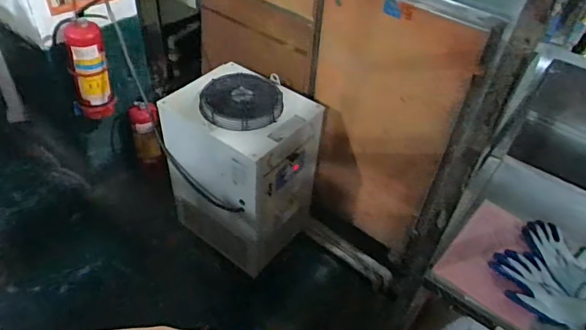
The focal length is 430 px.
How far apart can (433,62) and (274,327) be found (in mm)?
1303

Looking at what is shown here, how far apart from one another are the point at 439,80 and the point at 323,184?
2.437 feet

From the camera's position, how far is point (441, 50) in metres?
1.276

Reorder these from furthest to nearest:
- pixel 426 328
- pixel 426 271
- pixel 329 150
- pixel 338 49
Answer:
pixel 329 150 > pixel 338 49 > pixel 426 328 > pixel 426 271

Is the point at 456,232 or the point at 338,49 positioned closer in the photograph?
the point at 456,232

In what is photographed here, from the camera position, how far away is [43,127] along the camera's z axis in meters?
2.267

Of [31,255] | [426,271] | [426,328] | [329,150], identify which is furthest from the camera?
[31,255]

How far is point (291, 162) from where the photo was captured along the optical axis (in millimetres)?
1559

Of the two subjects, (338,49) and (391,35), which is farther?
(338,49)

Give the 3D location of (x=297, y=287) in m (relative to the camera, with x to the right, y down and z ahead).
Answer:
(0.020, 0.566, 1.984)

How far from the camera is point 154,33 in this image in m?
2.329

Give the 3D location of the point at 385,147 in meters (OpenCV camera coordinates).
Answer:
(0.361, -0.069, 1.689)

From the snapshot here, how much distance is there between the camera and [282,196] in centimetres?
164.9

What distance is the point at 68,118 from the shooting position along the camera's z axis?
2.050 metres

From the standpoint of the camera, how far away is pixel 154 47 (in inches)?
94.06

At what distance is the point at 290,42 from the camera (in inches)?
65.44

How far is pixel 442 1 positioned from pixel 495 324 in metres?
0.836

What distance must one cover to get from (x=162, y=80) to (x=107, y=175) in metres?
0.658

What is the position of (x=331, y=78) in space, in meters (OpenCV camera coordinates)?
(0.144, -0.322, 1.603)

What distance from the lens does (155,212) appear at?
2.377m

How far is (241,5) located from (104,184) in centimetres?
124.7

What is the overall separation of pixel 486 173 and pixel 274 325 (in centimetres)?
117.8
